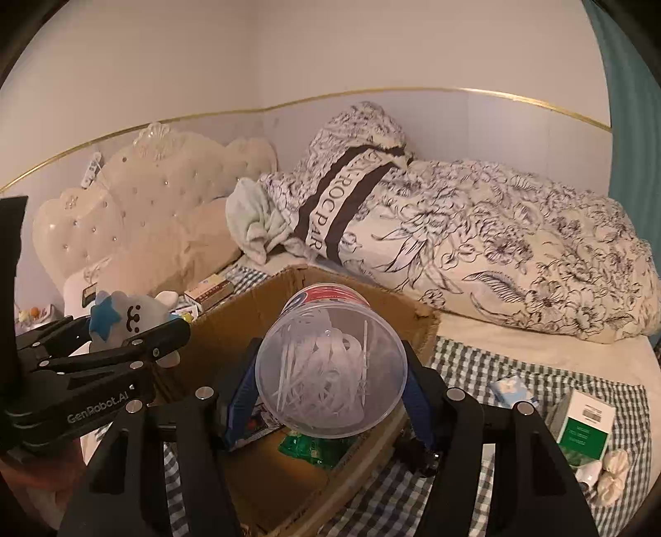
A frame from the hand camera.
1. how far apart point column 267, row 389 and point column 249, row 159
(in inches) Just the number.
65.9
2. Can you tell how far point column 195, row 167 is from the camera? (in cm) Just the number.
119.2
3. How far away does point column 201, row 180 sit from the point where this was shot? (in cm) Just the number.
124.2
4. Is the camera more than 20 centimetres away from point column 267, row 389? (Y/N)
N
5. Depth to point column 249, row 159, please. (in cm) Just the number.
146.9
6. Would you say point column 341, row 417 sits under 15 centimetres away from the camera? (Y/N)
Y
